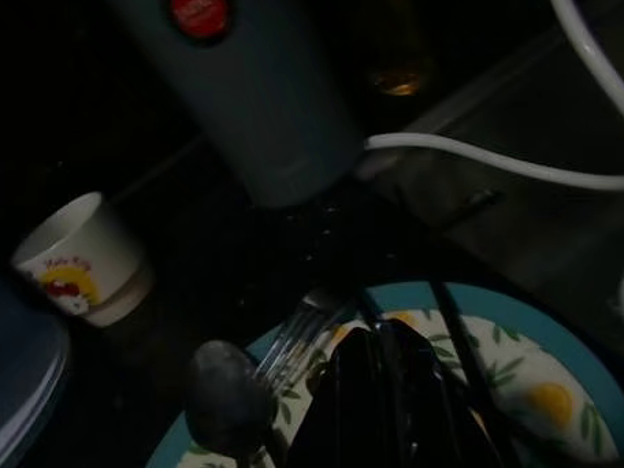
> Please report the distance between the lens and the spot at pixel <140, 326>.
17.1in
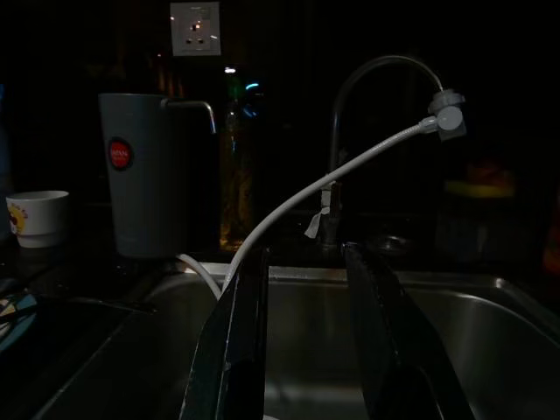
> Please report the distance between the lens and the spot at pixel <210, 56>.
23.3in
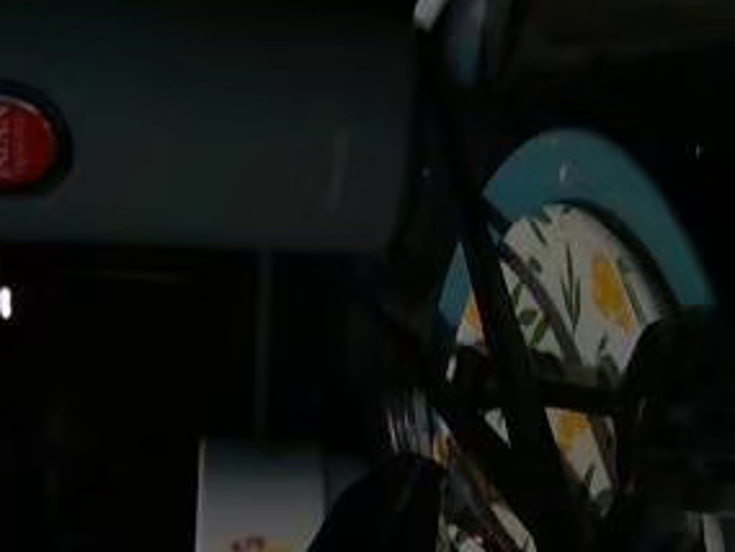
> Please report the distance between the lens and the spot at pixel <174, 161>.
17.1in
